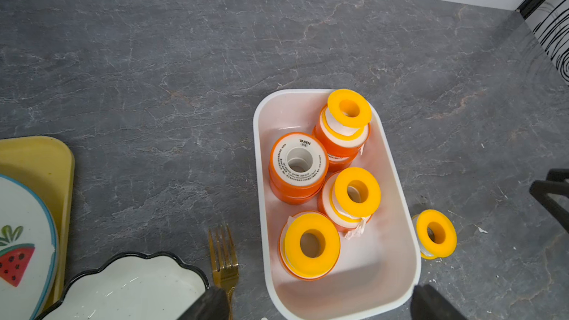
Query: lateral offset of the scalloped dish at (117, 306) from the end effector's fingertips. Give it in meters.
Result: Roughly 0.190 m left.
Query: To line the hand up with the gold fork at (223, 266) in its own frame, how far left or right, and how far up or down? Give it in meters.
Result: Shift 0.105 m left and 0.132 m down.
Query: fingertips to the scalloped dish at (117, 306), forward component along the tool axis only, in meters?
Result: Looks like 0.082 m.
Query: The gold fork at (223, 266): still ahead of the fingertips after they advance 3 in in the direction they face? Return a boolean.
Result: true
